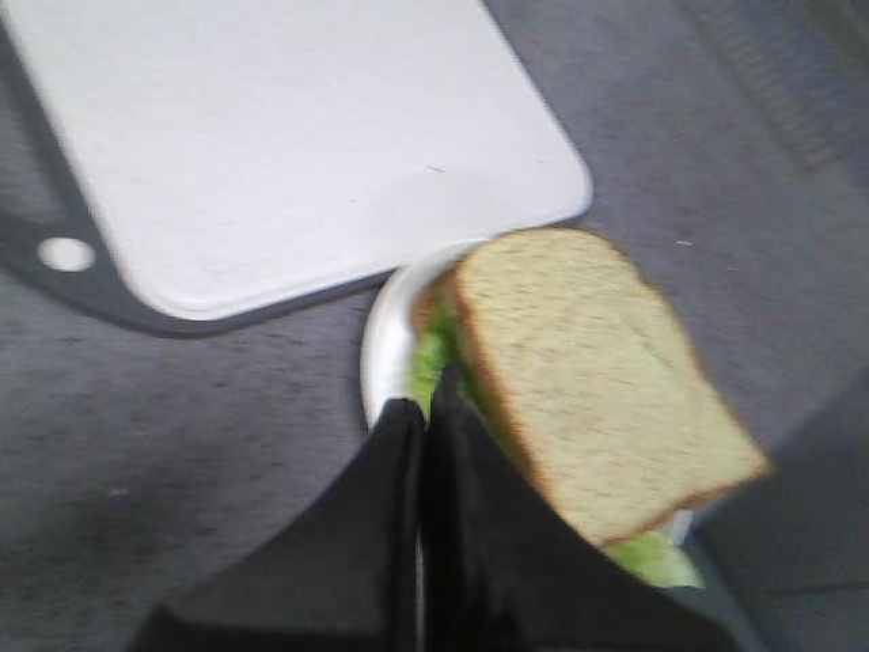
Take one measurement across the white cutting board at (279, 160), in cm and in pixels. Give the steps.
True span ~ 30.7 cm
Endpoints: (69, 160), (581, 160)
Apparent span = 581 - 69 = 512 px
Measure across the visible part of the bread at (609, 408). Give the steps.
True span ~ 14.2 cm
Endpoints: (502, 237), (673, 510)
Apparent span = sqrt((673 - 502)**2 + (510 - 237)**2) = 322 px
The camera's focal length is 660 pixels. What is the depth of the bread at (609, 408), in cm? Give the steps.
Distance from the camera = focal length * true span / apparent span = 660 * 14.2 / 322 = 29.1 cm
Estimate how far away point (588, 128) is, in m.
0.487
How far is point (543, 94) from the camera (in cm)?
48.1
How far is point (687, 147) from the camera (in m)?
0.532
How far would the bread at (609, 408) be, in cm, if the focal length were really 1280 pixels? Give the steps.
Distance from the camera = focal length * true span / apparent span = 1280 * 14.2 / 322 = 56.4 cm
